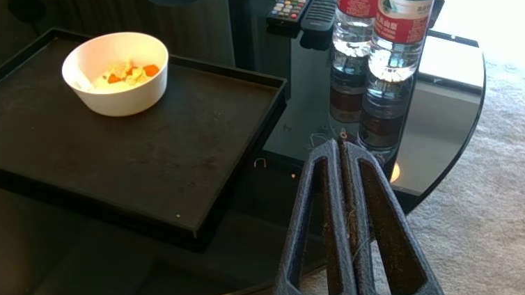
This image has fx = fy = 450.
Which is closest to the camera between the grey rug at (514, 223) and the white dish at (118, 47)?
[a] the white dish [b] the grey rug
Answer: a
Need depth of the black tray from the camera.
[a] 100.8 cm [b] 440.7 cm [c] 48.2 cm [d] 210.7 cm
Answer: c
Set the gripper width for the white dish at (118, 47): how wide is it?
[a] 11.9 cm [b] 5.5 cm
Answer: a
